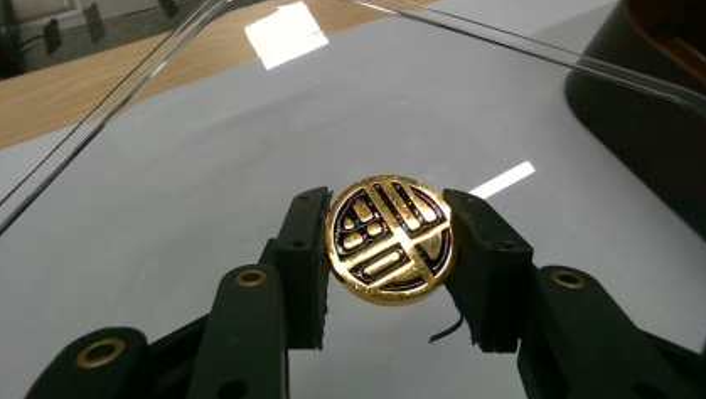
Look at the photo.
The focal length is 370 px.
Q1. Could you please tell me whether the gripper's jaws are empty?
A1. No, they are holding a round object.

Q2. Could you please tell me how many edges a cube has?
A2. Twelve edges

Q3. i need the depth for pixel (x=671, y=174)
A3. 19.6 cm

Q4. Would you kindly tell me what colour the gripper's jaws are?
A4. Black

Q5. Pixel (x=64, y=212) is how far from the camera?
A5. 20.1 cm

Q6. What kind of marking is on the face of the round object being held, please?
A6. Raised lines in a character-like design

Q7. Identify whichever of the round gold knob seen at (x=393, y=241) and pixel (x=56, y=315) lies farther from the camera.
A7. pixel (x=56, y=315)

